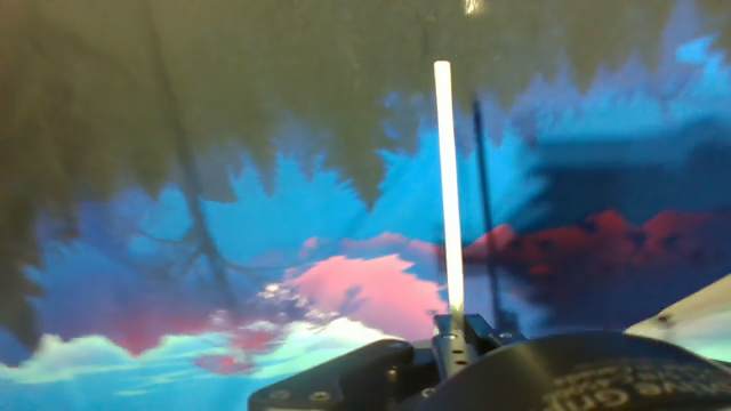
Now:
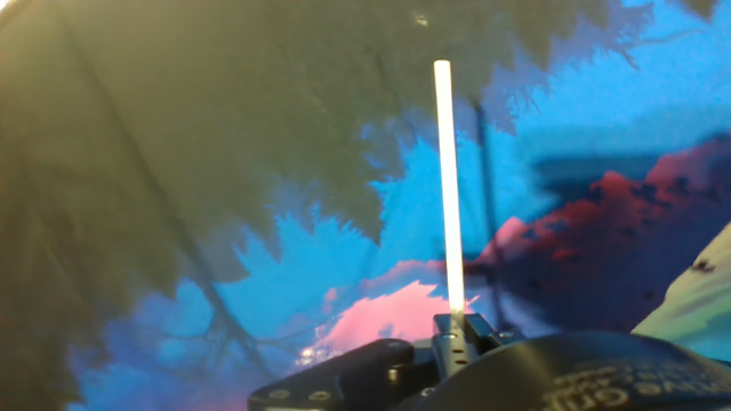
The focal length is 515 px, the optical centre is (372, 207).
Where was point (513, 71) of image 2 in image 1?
[552, 86]
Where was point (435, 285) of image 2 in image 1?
[412, 264]
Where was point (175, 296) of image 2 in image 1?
[158, 197]
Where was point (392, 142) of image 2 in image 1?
[414, 117]
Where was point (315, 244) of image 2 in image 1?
[309, 192]
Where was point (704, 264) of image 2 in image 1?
[661, 318]
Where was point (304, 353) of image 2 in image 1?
[269, 287]
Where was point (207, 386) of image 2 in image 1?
[167, 290]
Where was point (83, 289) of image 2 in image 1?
[68, 164]
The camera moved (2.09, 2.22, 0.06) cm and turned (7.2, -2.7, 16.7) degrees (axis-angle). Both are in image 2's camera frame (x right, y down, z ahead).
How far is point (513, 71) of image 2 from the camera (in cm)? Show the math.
Same point in image 1: (552, 86)
Lens distortion: small
With the camera's turn undone = (552, 86) rotated by (-7.2, 2.7, -16.7) degrees = (541, 101)
Parallax in y = 101 - 71 = 30 px
Pixels from centre = 101 - 207 = -106 px
Depth = (focal length * move down - pixels from centre * move ahead) / parallax = (515 * 2.22 - (-106) * 0.06) / 30 = (1143.3 - (-6.36)) / 30 = 1149.66 / 30 = 38.3 cm
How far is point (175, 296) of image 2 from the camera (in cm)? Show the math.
Same point in image 1: (158, 197)
Lens distortion: small
With the camera's turn undone = (158, 197) rotated by (-7.2, 2.7, -16.7) degrees = (199, 319)
Parallax in x = 199 - 175 = 24 px
Pixels from centre = 199 - 372 = -173 px
Depth = (focal length * move right - pixels from centre * move ahead) / parallax = (515 * 2.09 - (-173) * 0.06) / 24 = (1076.35 - (-10.38)) / 24 = 1086.73 / 24 = 45.3 cm
